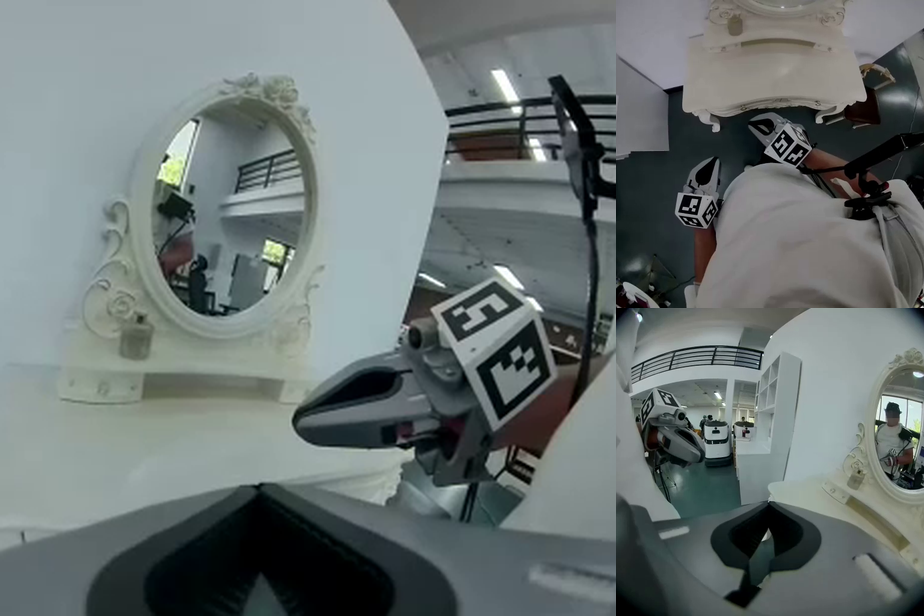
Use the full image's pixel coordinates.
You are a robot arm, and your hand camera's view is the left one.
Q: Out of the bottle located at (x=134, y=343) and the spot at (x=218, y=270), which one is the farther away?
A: spot at (x=218, y=270)
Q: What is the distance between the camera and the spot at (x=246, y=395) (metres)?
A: 0.80
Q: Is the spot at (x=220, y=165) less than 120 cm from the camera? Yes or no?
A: Yes
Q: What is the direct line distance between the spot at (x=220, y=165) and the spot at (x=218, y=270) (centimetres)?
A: 26
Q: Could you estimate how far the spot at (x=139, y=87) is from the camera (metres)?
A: 0.54
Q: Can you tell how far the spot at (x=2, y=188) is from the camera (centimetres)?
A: 42
